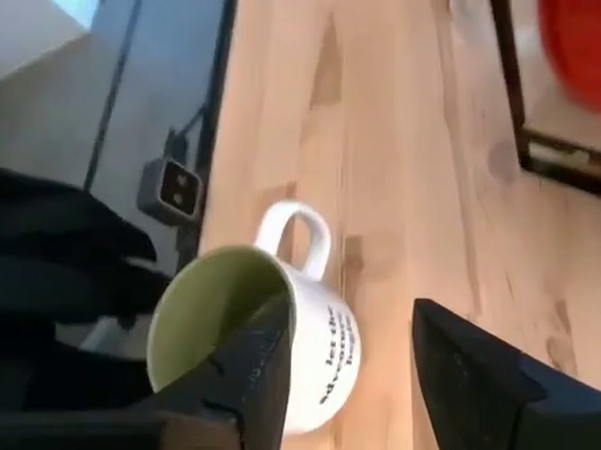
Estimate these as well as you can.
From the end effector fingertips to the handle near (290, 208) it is 154 mm.
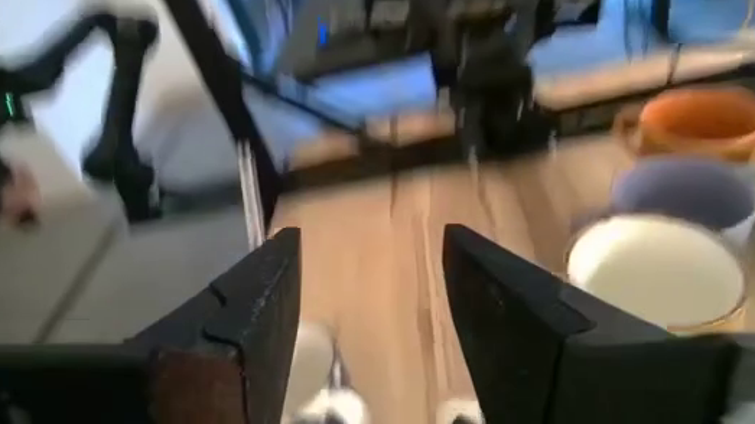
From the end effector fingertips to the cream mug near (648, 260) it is 268 mm.
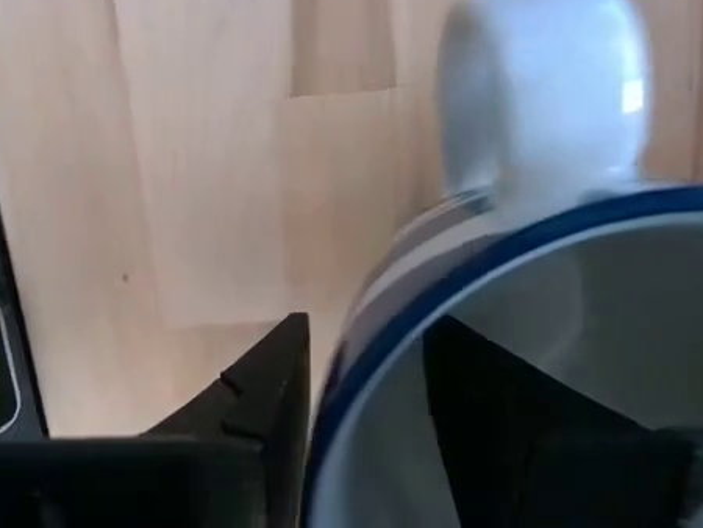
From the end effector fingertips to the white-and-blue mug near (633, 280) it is 66 mm.
